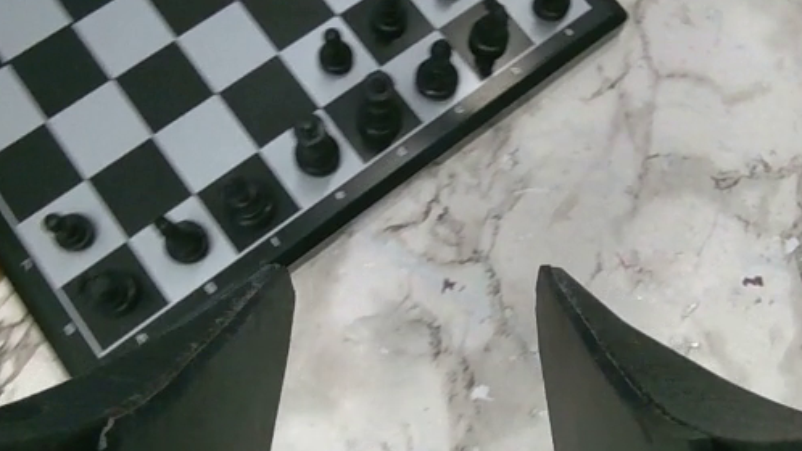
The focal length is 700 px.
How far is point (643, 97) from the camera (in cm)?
33.0
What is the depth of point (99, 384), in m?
0.086
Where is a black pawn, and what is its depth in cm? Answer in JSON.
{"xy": [318, 148], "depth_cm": 28.0}
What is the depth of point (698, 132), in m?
0.328
